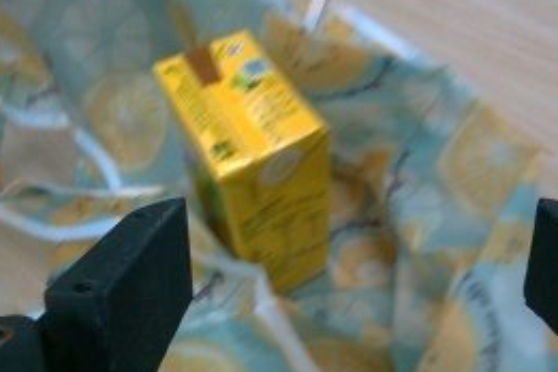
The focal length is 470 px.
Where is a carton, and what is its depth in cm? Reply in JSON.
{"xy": [244, 157], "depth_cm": 14.7}
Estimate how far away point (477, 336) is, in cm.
15.3
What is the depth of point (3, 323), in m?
0.062
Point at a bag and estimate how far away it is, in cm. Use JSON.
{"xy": [424, 259], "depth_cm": 20.0}
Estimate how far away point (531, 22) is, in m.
0.366
